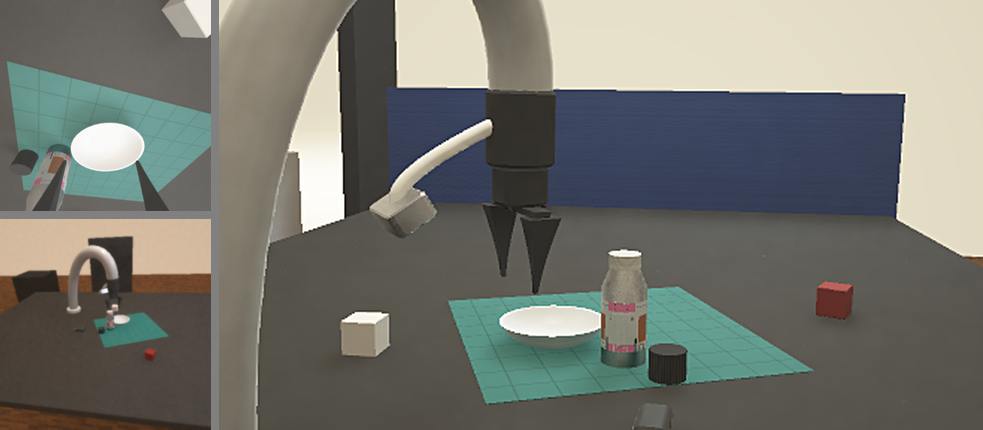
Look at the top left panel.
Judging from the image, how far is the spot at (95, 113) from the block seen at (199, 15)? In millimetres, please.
135 mm.
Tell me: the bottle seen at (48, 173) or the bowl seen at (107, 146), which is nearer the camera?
The bottle.
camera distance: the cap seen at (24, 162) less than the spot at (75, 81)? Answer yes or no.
No.
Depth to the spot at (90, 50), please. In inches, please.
4.8 in.
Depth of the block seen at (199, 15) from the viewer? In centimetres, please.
8.5 cm.
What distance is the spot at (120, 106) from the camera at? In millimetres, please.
160 mm.
